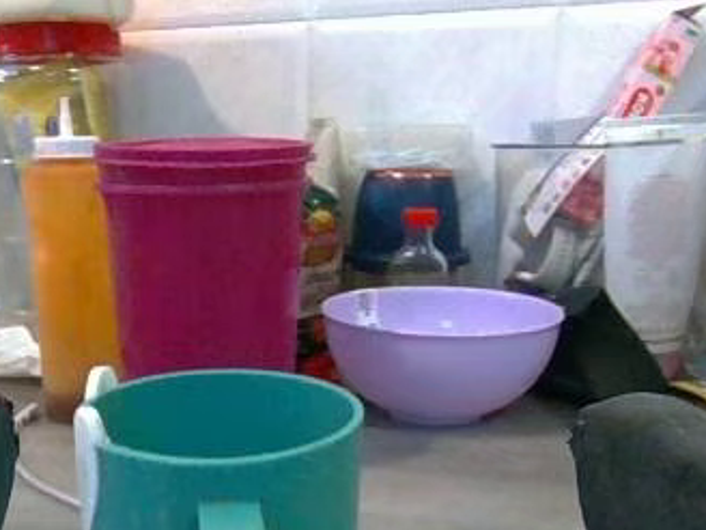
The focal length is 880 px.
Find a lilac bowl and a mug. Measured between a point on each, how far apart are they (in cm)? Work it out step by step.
Lilac bowl: at (440, 356), depth ≈ 45.9 cm
Mug: at (218, 475), depth ≈ 20.5 cm
Offset in the image plane ≈ 11.4 cm
Depth offset = 45.9 - 20.5 = 25.4 cm
Straight-line distance = sqrt(offset in the image plane^2 + depth offset^2) = sqrt(11.4^2 + 25.4^2) = 27.8 cm
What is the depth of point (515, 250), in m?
0.576
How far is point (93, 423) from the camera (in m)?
0.224
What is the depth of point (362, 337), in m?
0.486
